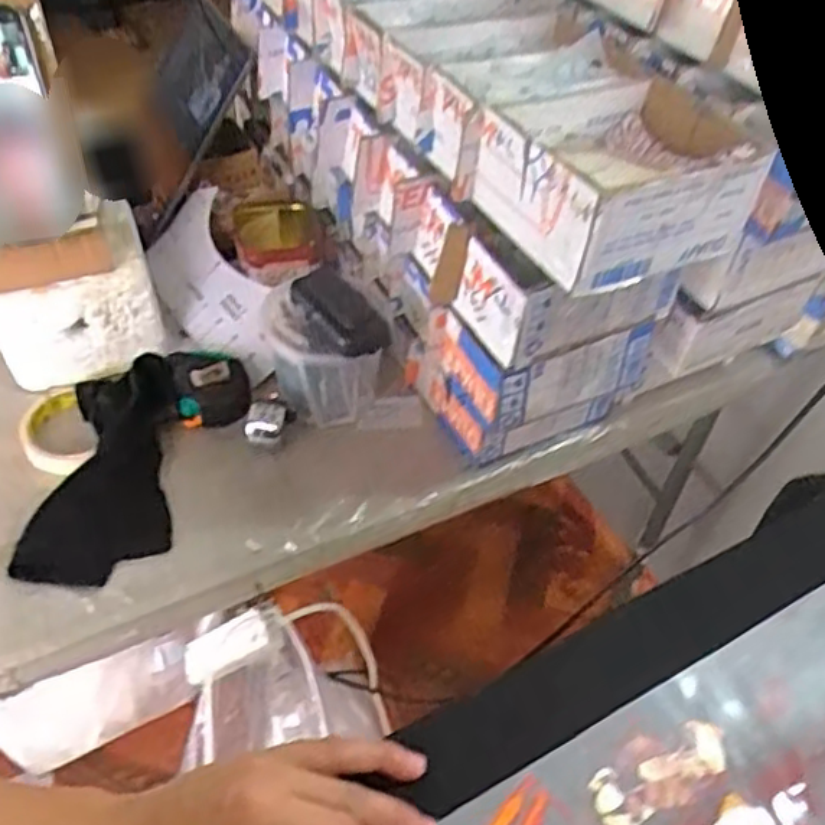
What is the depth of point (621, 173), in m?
0.552
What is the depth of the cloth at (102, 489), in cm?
72.5
